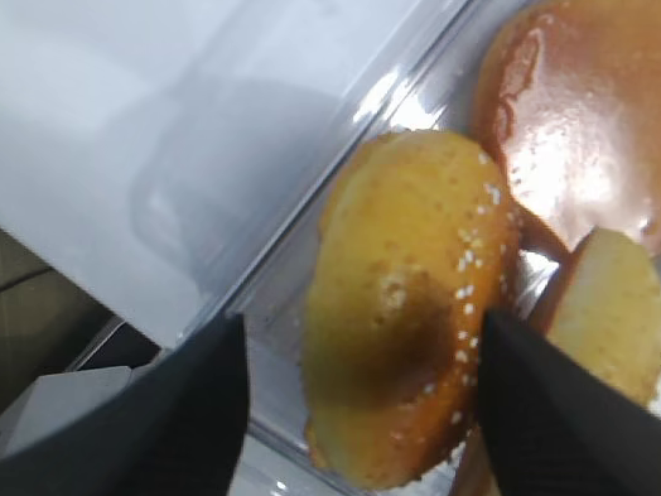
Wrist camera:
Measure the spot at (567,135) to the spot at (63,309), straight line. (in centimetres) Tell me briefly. Straight line: 98.1 centimetres.
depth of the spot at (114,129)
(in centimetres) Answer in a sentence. I'd estimate 17.8 centimetres.
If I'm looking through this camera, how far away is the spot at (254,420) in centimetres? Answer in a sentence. It's roughly 20.3 centimetres from the lens.
